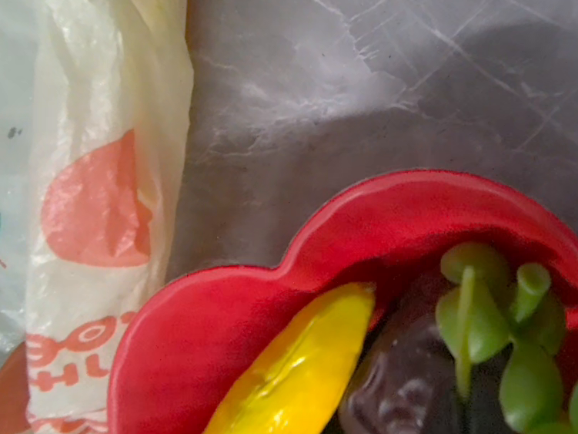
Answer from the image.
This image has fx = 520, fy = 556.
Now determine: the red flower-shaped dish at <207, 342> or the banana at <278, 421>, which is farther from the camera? red flower-shaped dish
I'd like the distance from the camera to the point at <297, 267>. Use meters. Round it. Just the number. 0.16
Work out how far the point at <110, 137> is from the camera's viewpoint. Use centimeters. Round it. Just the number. 15
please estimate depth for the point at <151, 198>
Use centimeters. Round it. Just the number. 17
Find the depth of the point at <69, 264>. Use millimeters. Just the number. 173
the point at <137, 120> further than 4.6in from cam Yes
